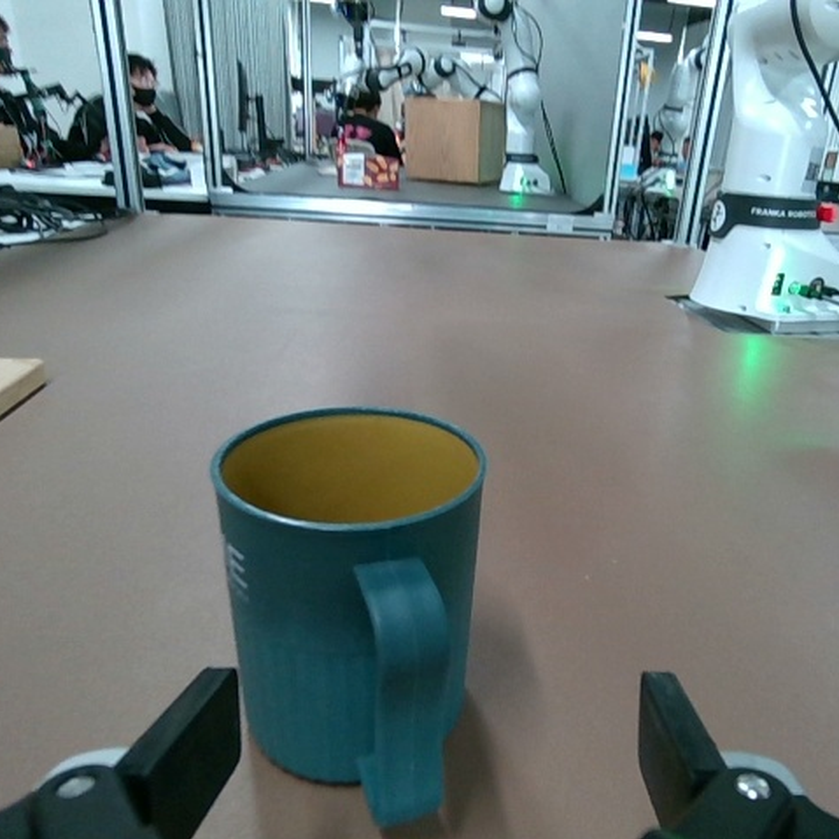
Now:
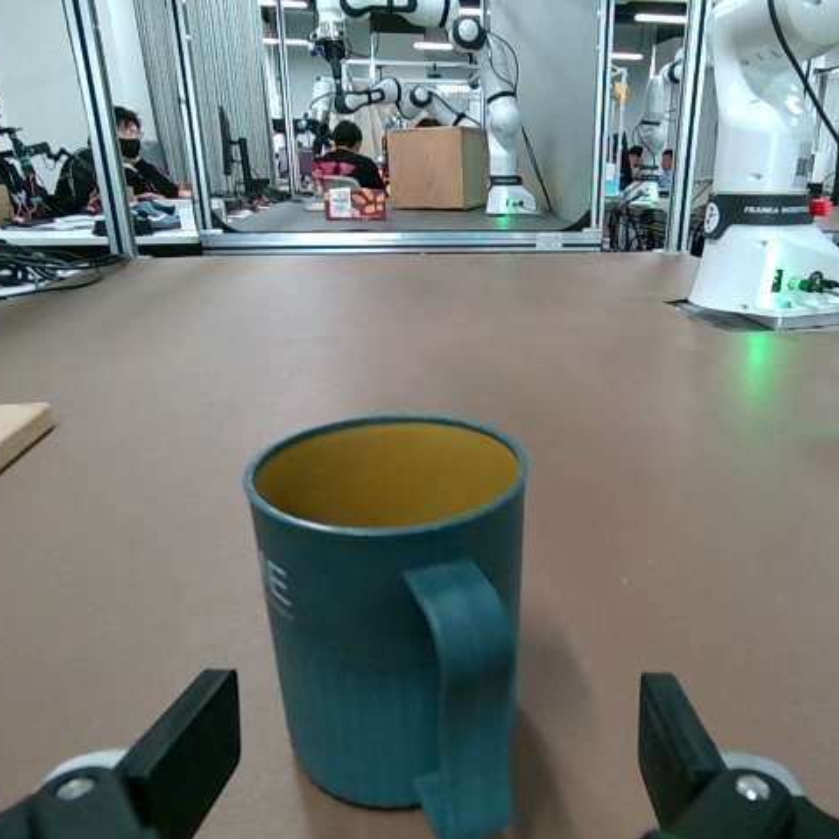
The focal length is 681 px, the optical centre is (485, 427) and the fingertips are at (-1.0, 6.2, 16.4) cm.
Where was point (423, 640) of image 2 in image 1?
[368, 631]
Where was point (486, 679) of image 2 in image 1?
[421, 673]
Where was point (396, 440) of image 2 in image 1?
[364, 433]
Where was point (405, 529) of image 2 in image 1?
[358, 526]
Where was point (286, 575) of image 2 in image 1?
[244, 559]
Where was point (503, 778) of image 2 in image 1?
[436, 764]
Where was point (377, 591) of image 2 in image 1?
[328, 582]
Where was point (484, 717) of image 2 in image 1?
[418, 707]
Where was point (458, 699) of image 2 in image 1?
[394, 690]
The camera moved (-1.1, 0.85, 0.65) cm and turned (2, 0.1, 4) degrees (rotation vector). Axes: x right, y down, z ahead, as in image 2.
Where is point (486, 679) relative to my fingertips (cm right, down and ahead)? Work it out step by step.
Match in image 1: (421, 673)
Lens distortion: small
Without the rotation = (421, 673) rotated by (-2, -0.1, -4) degrees = (437, 704)
Parallax in x = 437 - 486 = -49 px
Pixels from centre = 437 - 485 = -48 px
Depth = (focal length * move right - pixels from centre * move ahead) / parallax = (681 * (-1.1) - (-48) * 0.65) / (-49) = (-749.1 - (-31.2)) / (-49) = -717.9 / (-49) = 14.7 cm
Right of the camera = (x - centre x) * depth / focal length = (486 - 485) * 14.7 / 681 = 0.0 cm
Down from the camera = (y - centre y) * depth / focal length = (679 - 427) * 14.7 / 681 = 5.4 cm
Offset = (right, down, depth) - fingertips = (0.0, 5.4, 14.7) - (-1.0, 6.2, 16.4) = (1.0, -0.8, -1.7) cm
Would the fingertips close on that exact spot? yes
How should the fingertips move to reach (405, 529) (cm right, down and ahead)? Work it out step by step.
Match in image 1: (358, 526)
Lens distortion: small
Without the rotation = (358, 526) rotated by (-2, -0.1, -4) degrees = (364, 559)
Parallax in x = 364 - 405 = -41 px
Pixels from centre = 364 - 485 = -121 px
Depth = (focal length * move right - pixels from centre * move ahead) / parallax = (681 * (-1.1) - (-121) * 0.65) / (-41) = (-749.1 - (-78.65)) / (-41) = -670.45 / (-41) = 16.4 cm
Right of the camera = (x - centre x) * depth / focal length = (405 - 485) * 16.4 / 681 = -1.9 cm
Down from the camera = (y - centre y) * depth / focal length = (529 - 427) * 16.4 / 681 = 2.5 cm
Offset = (right, down, depth) - fingertips = (-1.9, 2.5, 16.4) - (-1.0, 6.2, 16.4) = (-0.9, -3.7, 0.0) cm
Would the fingertips close on that exact spot? no
